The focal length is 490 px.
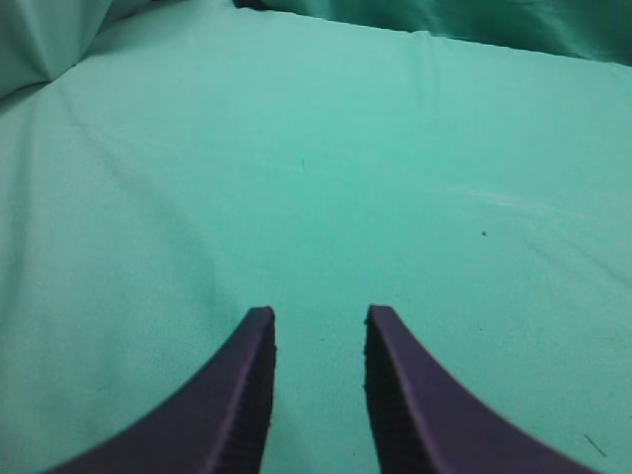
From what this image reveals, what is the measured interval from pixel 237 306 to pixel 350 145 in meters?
0.191

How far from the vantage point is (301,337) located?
27.3cm

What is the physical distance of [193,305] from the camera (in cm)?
28.4

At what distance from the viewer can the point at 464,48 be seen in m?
0.575

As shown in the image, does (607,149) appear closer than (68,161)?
No

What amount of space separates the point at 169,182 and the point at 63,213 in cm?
7.3

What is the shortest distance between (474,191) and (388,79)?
0.186 m

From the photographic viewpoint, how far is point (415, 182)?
0.384 meters

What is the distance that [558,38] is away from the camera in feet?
1.999

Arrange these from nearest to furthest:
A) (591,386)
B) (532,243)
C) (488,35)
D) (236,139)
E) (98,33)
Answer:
(591,386), (532,243), (236,139), (98,33), (488,35)

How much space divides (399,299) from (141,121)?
26.8 centimetres

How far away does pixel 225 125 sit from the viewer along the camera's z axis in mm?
422

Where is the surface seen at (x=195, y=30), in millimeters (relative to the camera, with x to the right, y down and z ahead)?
(-134, -230, 539)

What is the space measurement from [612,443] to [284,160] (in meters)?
0.279

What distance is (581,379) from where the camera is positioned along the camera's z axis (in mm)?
267

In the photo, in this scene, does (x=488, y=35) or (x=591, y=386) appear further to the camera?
(x=488, y=35)

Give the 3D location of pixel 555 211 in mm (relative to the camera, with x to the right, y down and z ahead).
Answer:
(182, -20, 373)

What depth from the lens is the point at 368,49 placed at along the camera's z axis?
0.550 metres

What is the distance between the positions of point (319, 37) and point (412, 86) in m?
0.139

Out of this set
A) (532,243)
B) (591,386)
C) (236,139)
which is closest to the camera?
(591,386)

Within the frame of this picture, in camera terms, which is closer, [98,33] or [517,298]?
[517,298]

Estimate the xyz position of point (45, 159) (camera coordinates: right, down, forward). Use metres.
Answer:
(-0.204, -0.058, 0.369)

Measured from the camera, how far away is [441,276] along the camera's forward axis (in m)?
0.314
